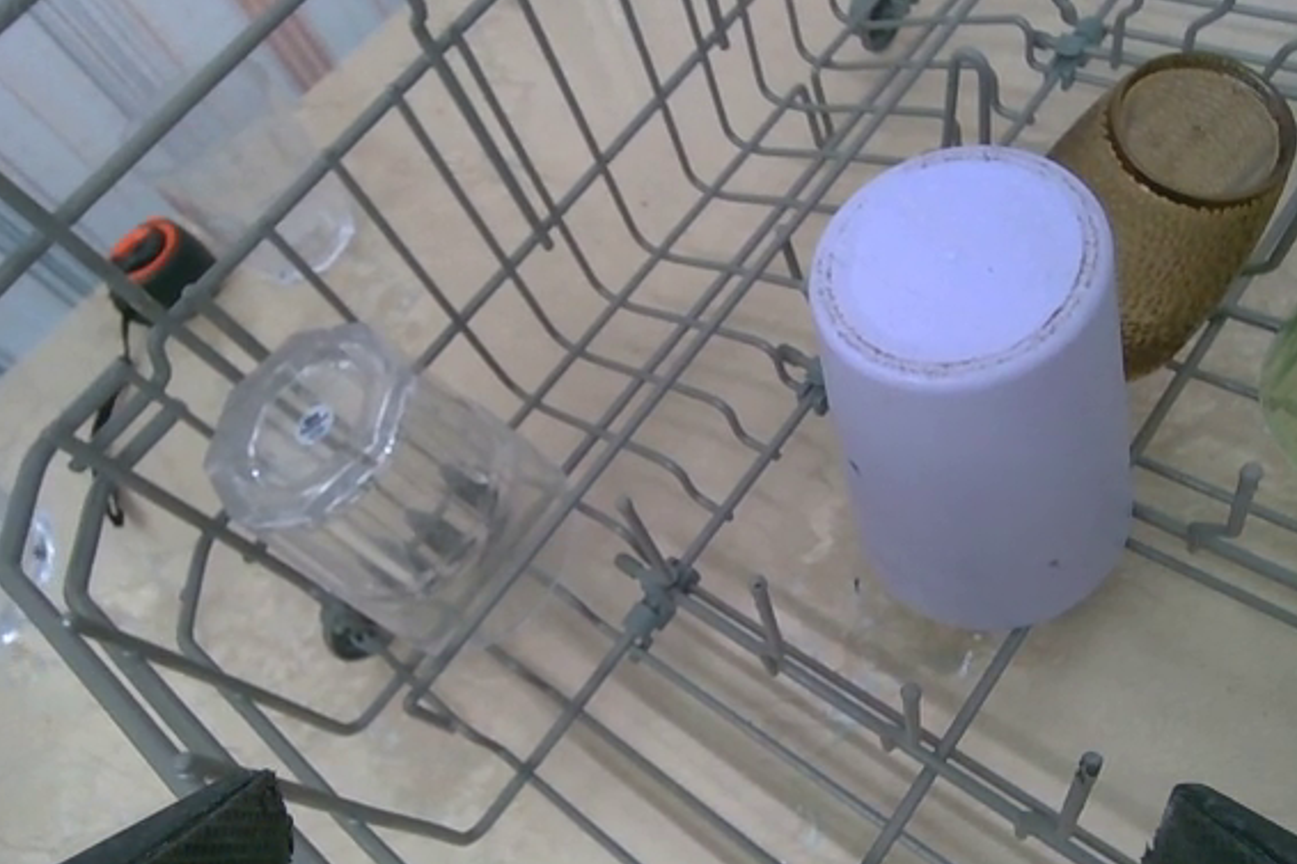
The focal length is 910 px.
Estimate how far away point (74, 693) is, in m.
0.412
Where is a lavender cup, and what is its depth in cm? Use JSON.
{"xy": [972, 390], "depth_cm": 17.4}
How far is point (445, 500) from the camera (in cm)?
26.4
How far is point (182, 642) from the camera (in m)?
0.285
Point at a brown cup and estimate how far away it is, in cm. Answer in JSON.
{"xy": [1174, 173], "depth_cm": 23.2}
